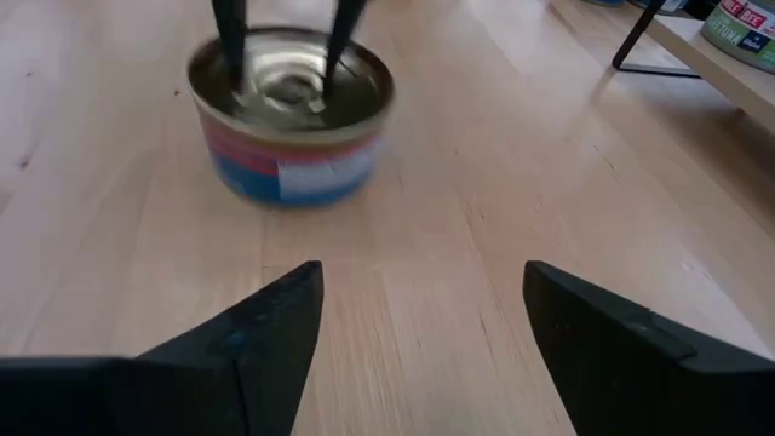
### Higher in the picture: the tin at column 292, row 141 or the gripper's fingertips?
the tin at column 292, row 141

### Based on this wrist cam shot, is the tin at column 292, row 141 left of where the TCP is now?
yep

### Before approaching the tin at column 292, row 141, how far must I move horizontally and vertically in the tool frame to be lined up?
4.6 centimeters to the left, then 3.1 centimeters up

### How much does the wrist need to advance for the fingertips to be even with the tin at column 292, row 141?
5.1 centimeters

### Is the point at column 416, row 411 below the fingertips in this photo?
yep

